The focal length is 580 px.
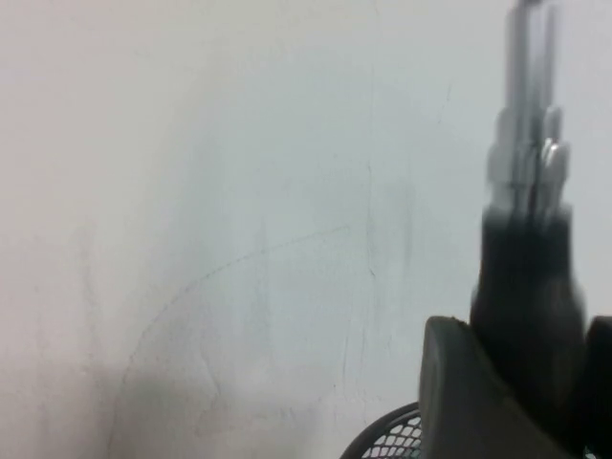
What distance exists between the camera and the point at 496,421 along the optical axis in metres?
0.07

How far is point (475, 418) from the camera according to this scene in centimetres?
6.7

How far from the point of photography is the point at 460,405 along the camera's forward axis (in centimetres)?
7.1

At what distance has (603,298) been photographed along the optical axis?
0.39 metres

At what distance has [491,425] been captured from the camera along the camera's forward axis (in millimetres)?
65

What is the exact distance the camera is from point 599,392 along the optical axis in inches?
4.16

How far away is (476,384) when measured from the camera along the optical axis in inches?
3.08

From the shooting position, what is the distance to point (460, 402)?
72 millimetres

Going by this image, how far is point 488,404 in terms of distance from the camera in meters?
0.07

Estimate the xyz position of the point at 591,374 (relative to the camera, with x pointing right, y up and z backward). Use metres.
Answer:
(0.054, -0.026, -0.108)

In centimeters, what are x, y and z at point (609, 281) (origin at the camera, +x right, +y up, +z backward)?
(20.4, -3.0, -38.7)
